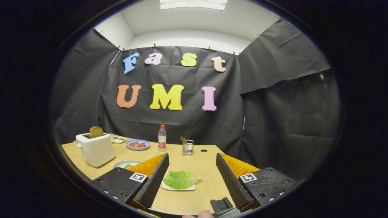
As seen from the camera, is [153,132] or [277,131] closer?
[277,131]

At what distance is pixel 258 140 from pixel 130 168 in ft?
3.201

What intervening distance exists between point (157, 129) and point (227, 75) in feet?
3.577

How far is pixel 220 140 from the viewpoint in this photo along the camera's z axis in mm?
1043

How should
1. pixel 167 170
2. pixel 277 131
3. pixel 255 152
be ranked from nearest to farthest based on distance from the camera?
pixel 167 170 < pixel 277 131 < pixel 255 152

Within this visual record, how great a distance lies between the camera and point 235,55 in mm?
1125

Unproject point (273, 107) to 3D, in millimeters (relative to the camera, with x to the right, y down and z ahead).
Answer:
(621, -35, 603)

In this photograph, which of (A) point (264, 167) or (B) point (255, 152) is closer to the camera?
(A) point (264, 167)

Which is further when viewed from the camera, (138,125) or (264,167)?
(138,125)

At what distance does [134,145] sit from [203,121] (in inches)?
29.16

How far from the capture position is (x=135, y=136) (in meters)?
0.885

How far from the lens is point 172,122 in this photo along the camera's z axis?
39.29 inches

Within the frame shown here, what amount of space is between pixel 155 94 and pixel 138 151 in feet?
2.298

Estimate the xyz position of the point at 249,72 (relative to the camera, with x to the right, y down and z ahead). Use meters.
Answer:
(0.590, -0.482, 0.891)

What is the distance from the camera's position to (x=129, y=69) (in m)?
0.920

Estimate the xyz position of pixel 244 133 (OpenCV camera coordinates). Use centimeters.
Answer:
(53.9, 30.7, 99.1)

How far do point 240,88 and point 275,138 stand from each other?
2.558 ft

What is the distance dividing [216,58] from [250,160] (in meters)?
1.468

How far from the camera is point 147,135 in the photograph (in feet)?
3.026

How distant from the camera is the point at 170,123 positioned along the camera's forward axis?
3.254 feet

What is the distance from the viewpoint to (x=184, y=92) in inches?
41.45

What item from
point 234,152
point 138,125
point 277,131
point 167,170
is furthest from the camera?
point 234,152

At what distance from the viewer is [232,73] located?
1.107 metres
